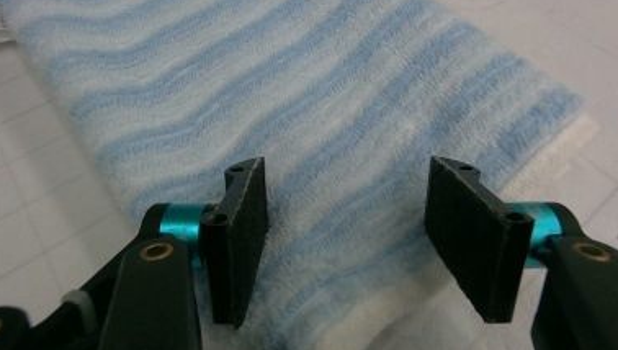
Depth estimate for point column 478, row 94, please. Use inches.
4.2

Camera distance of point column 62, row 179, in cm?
12.0

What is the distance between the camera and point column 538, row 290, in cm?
10.2

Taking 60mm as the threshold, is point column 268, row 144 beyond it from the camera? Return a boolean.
true

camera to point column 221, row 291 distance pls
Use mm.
68

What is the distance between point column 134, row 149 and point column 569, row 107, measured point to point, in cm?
12.7

